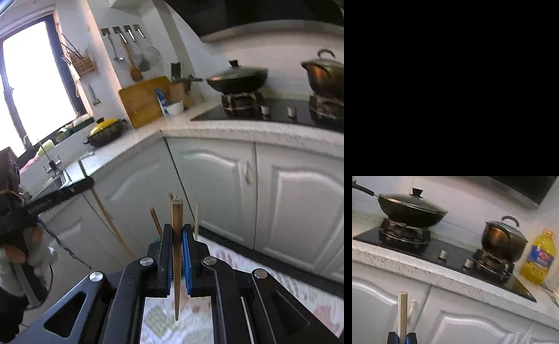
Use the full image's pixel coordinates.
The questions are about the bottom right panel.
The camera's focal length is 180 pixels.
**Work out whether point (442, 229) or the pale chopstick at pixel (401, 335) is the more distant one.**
point (442, 229)

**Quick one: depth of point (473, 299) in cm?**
about 60.1 cm

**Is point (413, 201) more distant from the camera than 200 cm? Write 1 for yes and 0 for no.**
0

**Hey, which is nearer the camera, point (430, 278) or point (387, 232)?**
point (430, 278)

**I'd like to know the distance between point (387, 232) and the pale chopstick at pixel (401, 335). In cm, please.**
about 72.7 cm

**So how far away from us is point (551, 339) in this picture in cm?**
about 71.1 cm

